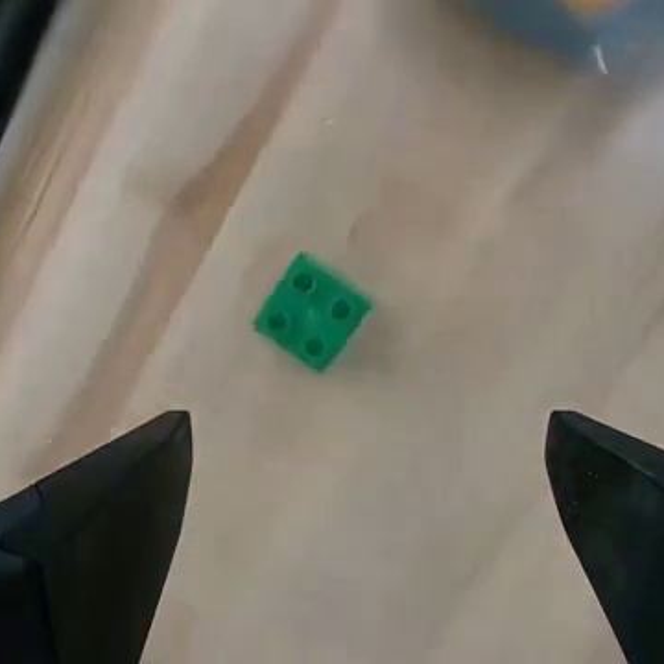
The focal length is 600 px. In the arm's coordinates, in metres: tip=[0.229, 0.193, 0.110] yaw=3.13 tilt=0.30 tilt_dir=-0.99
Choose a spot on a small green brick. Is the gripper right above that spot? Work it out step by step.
Small green brick: pixel (314, 312)
Spot straight below the gripper: (403, 356)
Gap right in the picture ≈ -0.030 m
Gap up in the picture ≈ 0.018 m
Picture right, in the arm's axes = (cos(yaw), sin(yaw)) = (cos(3.13), sin(3.13)) = (-1.000, 0.012)
Picture up, in the arm's axes = (-sin(yaw), cos(yaw)) = (-0.012, -1.000)
Move = gap right × picture right + gap up × picture up = -0.030 × (-1.000, 0.012) + 0.018 × (-0.012, -1.000) = (0.030, -0.018) m
Target = tip + move = (0.229, 0.193) + (0.030, -0.018) = (0.259, 0.175) m
Length of the move = √(0.030² + (-0.018)²) = 0.035 m
Lined up (within 0.02 m)? 0.035 ≥ 0.02, so no
